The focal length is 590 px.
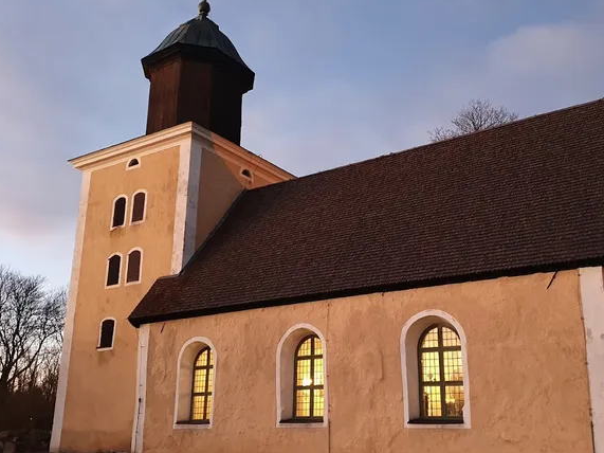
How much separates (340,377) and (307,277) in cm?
268

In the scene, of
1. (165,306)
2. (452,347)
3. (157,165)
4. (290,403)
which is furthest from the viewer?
(157,165)

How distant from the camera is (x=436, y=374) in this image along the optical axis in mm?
12327

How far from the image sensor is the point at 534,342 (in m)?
10.8

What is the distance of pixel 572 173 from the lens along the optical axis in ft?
42.1

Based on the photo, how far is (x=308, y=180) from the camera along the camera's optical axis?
791 inches

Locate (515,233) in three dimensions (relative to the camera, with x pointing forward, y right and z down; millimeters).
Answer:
(12038, 4493, 142)

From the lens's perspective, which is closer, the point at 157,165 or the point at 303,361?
the point at 303,361

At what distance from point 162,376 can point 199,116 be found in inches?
367

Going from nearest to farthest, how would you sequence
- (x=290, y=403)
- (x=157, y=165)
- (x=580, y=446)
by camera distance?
(x=580, y=446) → (x=290, y=403) → (x=157, y=165)

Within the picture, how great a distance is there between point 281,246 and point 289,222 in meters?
1.28

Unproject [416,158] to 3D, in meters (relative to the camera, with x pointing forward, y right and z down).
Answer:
(17.49, 3.43, -2.04)

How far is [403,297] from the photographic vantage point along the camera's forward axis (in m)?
12.8

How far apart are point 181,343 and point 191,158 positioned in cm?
643

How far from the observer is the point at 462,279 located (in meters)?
12.0

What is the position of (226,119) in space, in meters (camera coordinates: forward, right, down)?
(22.14, -2.74, -3.94)

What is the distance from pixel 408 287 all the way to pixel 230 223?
30.3 feet

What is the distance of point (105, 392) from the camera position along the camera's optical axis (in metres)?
19.4

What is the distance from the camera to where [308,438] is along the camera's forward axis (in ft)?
44.5

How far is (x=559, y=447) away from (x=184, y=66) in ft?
58.3

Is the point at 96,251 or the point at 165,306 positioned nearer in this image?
the point at 165,306

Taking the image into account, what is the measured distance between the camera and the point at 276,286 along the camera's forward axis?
1522 cm
